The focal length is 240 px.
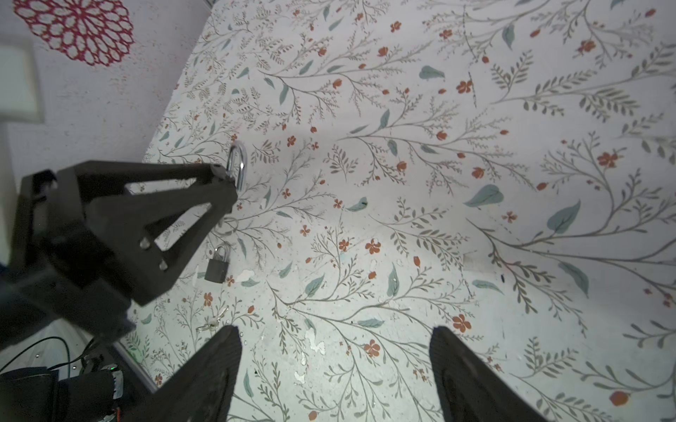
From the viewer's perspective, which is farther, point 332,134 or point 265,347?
point 332,134

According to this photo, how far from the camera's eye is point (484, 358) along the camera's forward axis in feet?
0.661

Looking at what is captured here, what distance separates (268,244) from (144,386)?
272 mm

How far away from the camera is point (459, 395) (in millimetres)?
76

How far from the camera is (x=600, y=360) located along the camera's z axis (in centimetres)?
17.5

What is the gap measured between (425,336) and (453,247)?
0.084 meters

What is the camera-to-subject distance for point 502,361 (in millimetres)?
197

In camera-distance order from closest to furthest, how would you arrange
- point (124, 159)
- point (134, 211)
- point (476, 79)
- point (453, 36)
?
point (134, 211), point (476, 79), point (453, 36), point (124, 159)

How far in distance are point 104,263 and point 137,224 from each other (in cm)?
2.5

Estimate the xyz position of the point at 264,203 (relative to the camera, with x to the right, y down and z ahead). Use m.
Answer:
(-0.106, -0.003, 0.349)

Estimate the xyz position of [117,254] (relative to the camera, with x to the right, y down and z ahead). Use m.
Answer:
(-0.118, 0.025, 0.127)

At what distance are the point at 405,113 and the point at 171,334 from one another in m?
0.445

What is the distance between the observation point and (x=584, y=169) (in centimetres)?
20.8

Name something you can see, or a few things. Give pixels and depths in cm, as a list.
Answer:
- small key (210, 324): 32.9 cm

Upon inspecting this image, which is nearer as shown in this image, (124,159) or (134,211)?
(134,211)

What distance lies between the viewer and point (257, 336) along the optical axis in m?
0.295

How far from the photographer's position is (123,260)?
13.1 centimetres

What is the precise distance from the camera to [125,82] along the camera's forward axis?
1.766 ft
